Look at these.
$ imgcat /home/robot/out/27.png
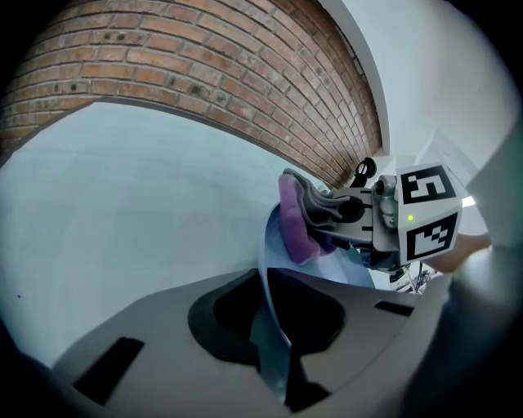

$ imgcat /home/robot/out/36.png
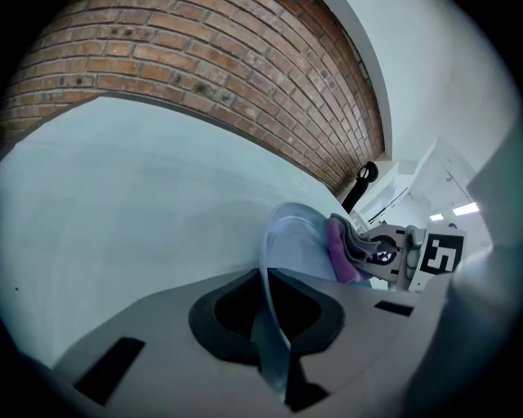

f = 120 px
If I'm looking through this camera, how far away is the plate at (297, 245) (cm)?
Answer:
Around 15.7 cm.
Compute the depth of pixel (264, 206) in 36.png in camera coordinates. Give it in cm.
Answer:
Around 20.7 cm.
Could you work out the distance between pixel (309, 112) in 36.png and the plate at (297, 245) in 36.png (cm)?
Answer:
Around 63.9 cm.
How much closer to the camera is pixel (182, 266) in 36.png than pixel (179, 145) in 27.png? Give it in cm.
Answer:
10.1 cm.
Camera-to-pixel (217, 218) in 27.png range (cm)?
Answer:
Around 14.0 cm.
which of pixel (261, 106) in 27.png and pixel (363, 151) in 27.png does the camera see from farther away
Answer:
Pixel (363, 151) in 27.png.
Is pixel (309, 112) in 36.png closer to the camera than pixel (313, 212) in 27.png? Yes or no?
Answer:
No.
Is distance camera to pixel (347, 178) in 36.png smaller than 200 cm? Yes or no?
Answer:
Yes.
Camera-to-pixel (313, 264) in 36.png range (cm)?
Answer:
Around 15.6 cm.
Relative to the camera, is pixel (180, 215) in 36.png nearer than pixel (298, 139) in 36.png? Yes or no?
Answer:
Yes.
